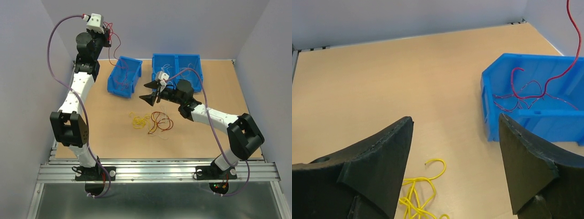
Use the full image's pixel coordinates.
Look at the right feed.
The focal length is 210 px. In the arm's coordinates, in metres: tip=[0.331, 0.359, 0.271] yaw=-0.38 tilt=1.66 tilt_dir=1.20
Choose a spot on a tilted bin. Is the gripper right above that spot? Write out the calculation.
Tilted bin: at (552, 117)
Going straight down, the gripper lands at: (441, 217)
Gap right in the image ≈ 0.166 m
Gap up in the image ≈ 0.119 m
Image right, in the arm's axes = (cos(yaw), sin(yaw)) = (cos(-0.38), sin(-0.38)) = (0.929, -0.371)
Image up, in the arm's axes = (-sin(yaw), cos(yaw)) = (0.371, 0.929)
Move = gap right × image right + gap up × image up = 0.166 × (0.929, -0.371) + 0.119 × (0.371, 0.929) = (0.198, 0.049) m
Target = tip + move = (0.331, 0.359) + (0.198, 0.049) = (0.529, 0.408) m
Distance to move = √(0.198² + 0.049²) = 0.204 m
Lined up (within 0.02 m)? 0.204 ≥ 0.02, so no
